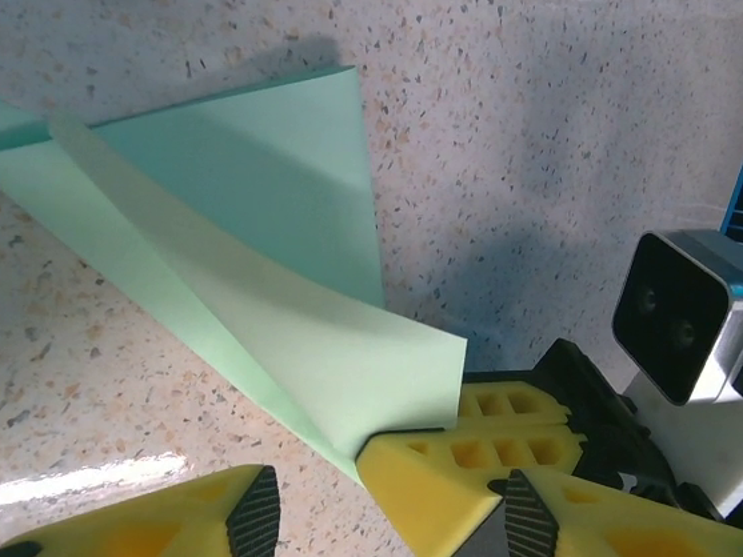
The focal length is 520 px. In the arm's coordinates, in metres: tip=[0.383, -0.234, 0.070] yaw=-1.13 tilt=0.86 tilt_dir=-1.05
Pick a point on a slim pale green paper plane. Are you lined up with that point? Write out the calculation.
Slim pale green paper plane: at (176, 200)
Where the gripper would land if lowered straight down: (215, 376)
Error right in the picture: about -0.004 m
Error up in the picture: about 0.046 m
Picture right, in the arm's axes = (cos(yaw), sin(yaw)) = (cos(-1.13), sin(-1.13)) = (0.427, -0.904)
Picture up, in the arm's axes = (-sin(yaw), cos(yaw)) = (0.904, 0.427)
Move = error right * picture right + error up * picture up = -0.004 * (0.427, -0.904) + 0.046 * (0.904, 0.427) = (0.040, 0.023) m
Target = tip + move = (0.383, -0.234) + (0.040, 0.023) = (0.423, -0.211) m
Distance to move = sqrt(0.040^2 + 0.023^2) = 0.046 m
Lined up (within 0.02 m)? 0.046 >= 0.02, so no
